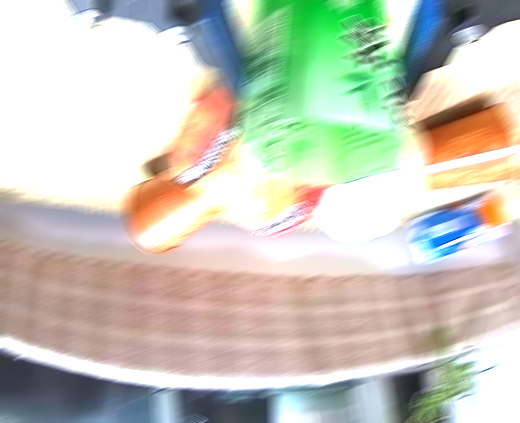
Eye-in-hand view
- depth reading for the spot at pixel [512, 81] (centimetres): 19
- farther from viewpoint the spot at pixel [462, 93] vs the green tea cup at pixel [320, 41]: spot at pixel [462, 93]
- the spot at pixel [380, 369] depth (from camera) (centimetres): 33
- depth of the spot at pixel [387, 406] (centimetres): 89
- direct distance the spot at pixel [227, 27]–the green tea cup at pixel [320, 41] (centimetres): 3
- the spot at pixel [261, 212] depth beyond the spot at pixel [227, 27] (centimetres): 12
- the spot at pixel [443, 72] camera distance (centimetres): 19
